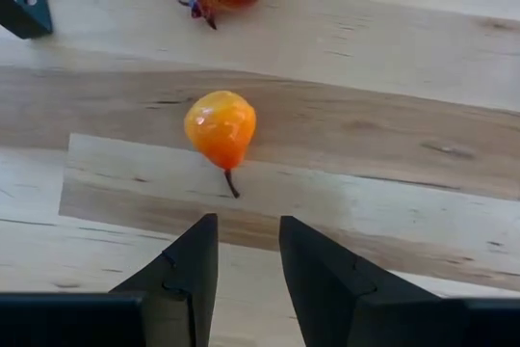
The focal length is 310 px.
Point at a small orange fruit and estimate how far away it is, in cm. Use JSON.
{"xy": [221, 117], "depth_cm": 13.5}
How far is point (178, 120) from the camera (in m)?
0.162
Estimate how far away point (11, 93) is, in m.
0.165
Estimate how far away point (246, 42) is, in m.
0.159
